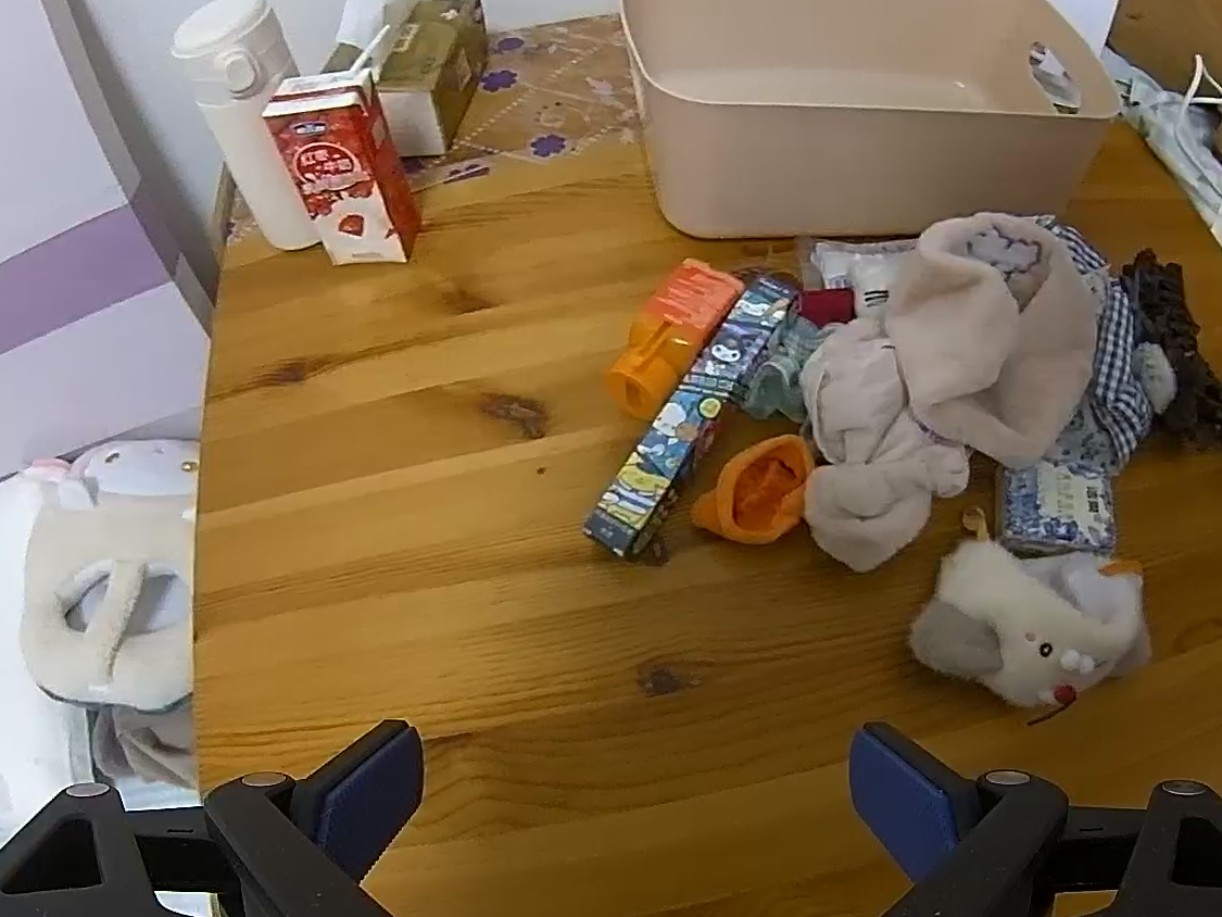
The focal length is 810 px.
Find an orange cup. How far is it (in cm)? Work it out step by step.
Position in the image: (654, 356)
Opposite edges: (619, 406), (713, 268)
Size in pixels = sqrt((713 - 619)^2 + (406 - 268)^2) = 167 px
Physical size ≈ 8.8 cm
Distance = focal length * physical size / size in pixels = 810 * 8.8 / 167 = 42.7 cm
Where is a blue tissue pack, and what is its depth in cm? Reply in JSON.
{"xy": [1060, 504], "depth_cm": 37.7}
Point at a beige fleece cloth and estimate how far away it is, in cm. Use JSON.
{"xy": [957, 352], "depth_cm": 32.1}
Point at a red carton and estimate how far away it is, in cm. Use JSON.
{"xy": [343, 167], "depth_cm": 40.8}
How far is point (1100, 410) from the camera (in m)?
0.387
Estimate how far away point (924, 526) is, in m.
0.398
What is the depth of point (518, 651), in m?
0.385
